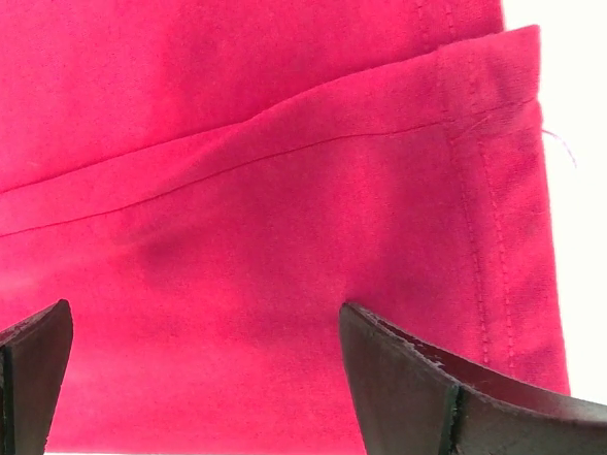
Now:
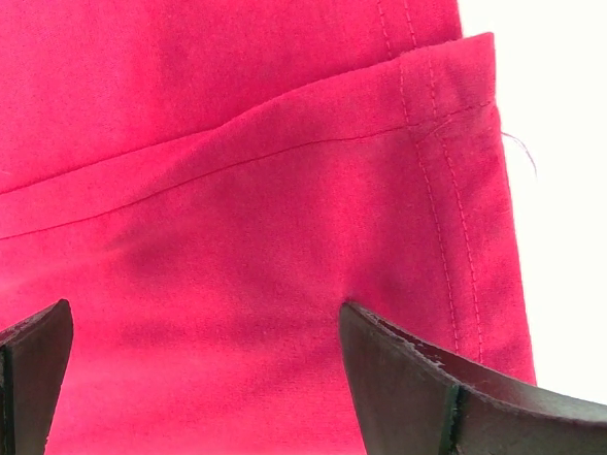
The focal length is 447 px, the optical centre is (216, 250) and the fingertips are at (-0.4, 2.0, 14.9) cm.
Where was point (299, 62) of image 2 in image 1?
[332, 54]
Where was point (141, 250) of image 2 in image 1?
[165, 242]
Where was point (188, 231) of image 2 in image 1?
[211, 224]
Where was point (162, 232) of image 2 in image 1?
[186, 225]
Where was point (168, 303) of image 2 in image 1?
[189, 297]
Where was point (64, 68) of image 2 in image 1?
[93, 61]
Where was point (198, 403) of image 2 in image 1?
[218, 400]
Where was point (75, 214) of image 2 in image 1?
[101, 206]
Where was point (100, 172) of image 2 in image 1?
[126, 165]
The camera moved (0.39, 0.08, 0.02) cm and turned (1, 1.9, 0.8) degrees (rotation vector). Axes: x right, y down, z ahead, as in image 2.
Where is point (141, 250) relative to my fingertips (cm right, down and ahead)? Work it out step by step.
In image 1: (165, 242)
Lens distortion: small
Without the rotation = (165, 242) rotated by (-1, -1.9, -0.8) degrees = (150, 251)
Shift in x = 150 - 141 = 9 px, too small to triangulate
Estimated depth ~ 16.5 cm
Right of the camera = (x - centre x) * depth / focal length = (141 - 216) * 16.5 / 447 = -2.8 cm
Down from the camera = (y - centre y) * depth / focal length = (250 - 250) * 16.5 / 447 = 0.0 cm
Offset = (right, down, depth) - fingertips = (-2.8, 0.0, 16.5) - (-0.4, 2.0, 14.9) = (-2.4, -2.0, 1.6) cm
Would the fingertips close on that exact spot? no
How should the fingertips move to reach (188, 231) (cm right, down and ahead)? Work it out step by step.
In image 1: (211, 224)
Lens distortion: small
Without the rotation = (211, 224) rotated by (-1, -1.9, -0.8) degrees = (196, 232)
Shift in x = 196 - 188 = 8 px, too small to triangulate
Estimated depth ~ 15.8 cm
Right of the camera = (x - centre x) * depth / focal length = (188 - 216) * 15.8 / 447 = -1.0 cm
Down from the camera = (y - centre y) * depth / focal length = (231 - 250) * 15.8 / 447 = -0.7 cm
Offset = (right, down, depth) - fingertips = (-1.0, -0.7, 15.8) - (-0.4, 2.0, 14.9) = (-0.6, -2.7, 0.9) cm
Would the fingertips close on that exact spot? no
